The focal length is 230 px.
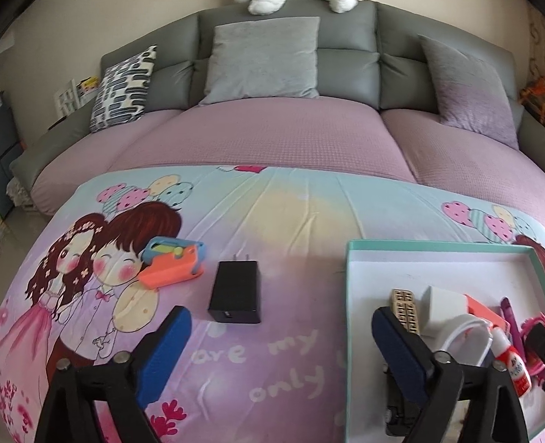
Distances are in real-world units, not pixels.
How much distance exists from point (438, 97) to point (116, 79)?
1302 millimetres

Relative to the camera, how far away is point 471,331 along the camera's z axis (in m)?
0.13

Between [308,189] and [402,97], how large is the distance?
0.70m

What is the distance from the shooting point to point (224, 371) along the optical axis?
6.20 inches

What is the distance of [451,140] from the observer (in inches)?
17.78

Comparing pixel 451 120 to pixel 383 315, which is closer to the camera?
pixel 383 315

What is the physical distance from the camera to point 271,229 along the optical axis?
262 mm

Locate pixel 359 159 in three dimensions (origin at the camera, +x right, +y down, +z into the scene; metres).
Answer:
(0.157, -0.116, 0.396)

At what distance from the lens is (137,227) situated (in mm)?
284

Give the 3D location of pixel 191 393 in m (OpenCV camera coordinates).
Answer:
(-0.068, 0.137, 0.142)

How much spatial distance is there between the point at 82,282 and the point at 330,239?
32.2 centimetres

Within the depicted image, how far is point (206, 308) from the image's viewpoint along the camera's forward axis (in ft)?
0.66

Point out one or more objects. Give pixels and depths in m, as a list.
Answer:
- orange-and-blue toy (173, 262): 0.217 m
- black charger (236, 297): 0.181 m
- cartoon-print cloth (281, 211): 0.282 m

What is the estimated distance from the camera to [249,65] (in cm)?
64.9

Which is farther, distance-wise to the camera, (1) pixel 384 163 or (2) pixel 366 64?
(2) pixel 366 64

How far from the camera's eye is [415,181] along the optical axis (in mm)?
389

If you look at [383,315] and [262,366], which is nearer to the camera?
[383,315]

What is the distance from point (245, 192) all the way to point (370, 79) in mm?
752
